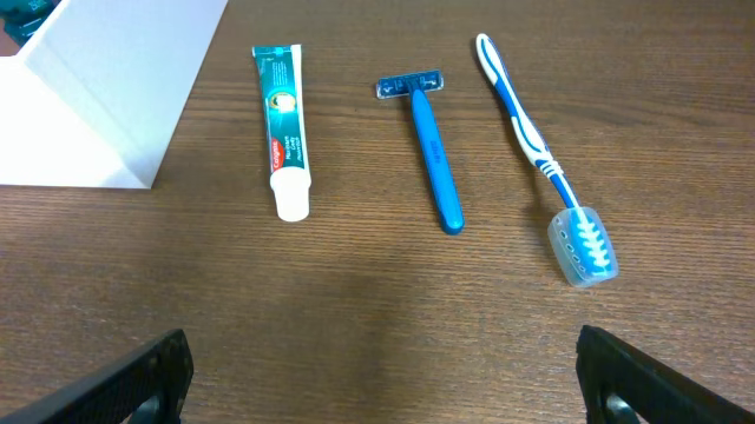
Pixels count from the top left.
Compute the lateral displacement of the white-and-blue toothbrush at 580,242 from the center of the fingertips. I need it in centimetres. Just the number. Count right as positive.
+9.4
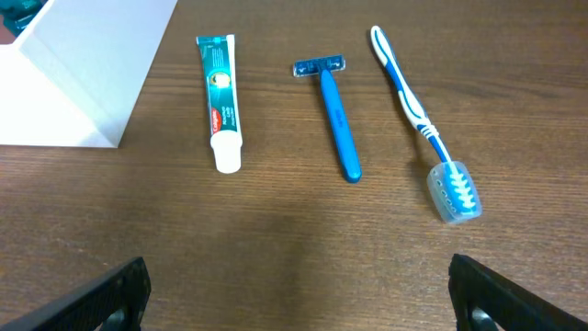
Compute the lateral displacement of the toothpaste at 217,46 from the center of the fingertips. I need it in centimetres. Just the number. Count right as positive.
-6.7
